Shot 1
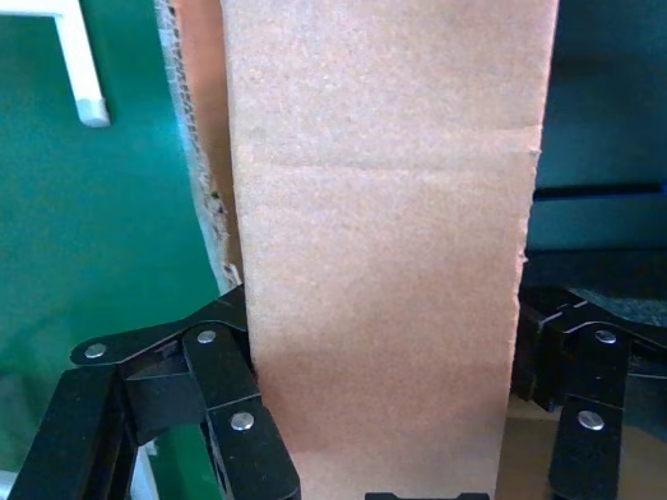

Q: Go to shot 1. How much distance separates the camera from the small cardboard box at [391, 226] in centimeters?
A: 11
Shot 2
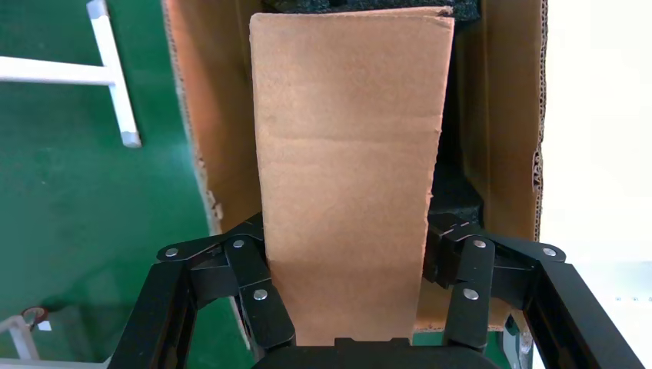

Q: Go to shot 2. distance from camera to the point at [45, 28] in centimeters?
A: 104
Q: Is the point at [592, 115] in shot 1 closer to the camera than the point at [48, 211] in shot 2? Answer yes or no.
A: yes
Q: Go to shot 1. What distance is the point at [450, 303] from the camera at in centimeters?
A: 11
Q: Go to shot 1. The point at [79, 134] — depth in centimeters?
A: 148
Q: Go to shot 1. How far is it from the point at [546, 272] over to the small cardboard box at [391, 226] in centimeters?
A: 32
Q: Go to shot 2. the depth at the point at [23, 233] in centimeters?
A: 174
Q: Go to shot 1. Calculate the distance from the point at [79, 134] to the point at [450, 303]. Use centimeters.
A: 156
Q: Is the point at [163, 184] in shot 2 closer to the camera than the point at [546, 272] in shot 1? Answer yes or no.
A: no
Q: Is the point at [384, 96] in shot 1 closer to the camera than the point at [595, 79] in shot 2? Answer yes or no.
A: yes
